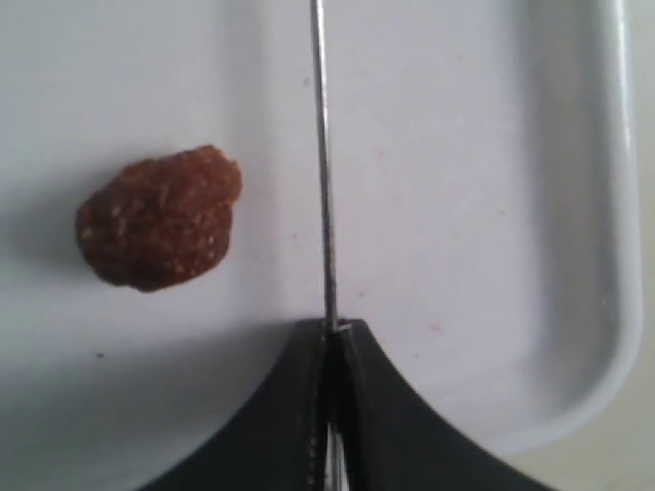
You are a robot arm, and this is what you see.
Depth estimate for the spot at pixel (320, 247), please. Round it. about 0.11 m
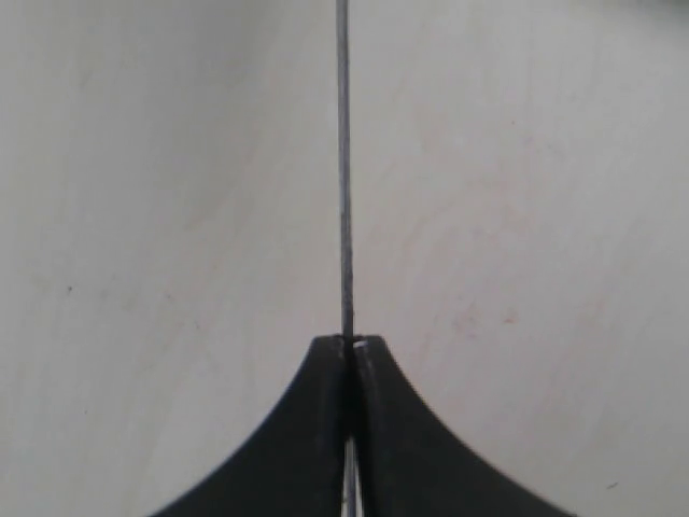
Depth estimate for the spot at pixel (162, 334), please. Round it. about 0.22 m
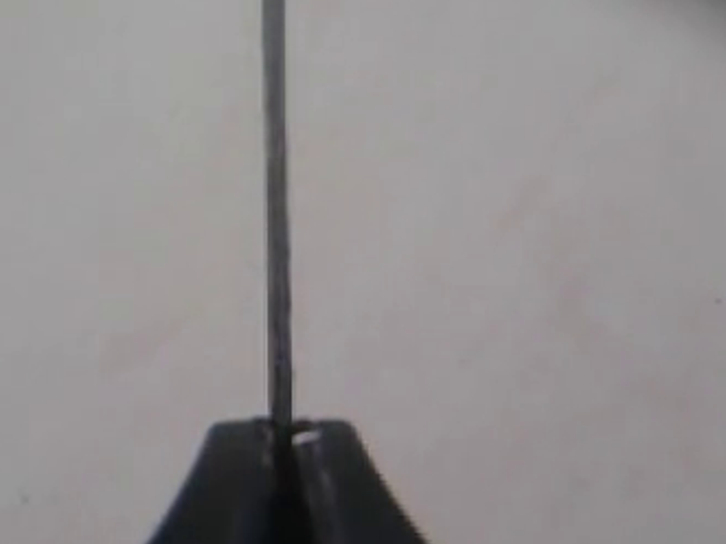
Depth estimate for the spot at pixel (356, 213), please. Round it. about 0.21 m
